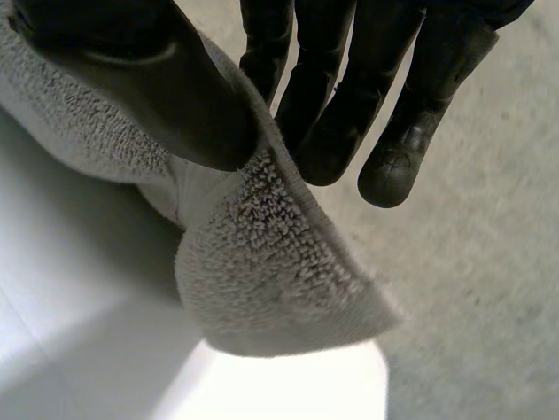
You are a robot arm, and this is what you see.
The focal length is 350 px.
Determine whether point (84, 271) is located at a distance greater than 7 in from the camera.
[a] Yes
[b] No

[a] Yes

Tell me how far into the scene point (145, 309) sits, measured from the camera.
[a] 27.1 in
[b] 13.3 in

[b] 13.3 in

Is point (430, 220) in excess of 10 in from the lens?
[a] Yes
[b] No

[a] Yes

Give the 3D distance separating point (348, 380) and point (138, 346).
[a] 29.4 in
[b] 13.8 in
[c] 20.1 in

[b] 13.8 in

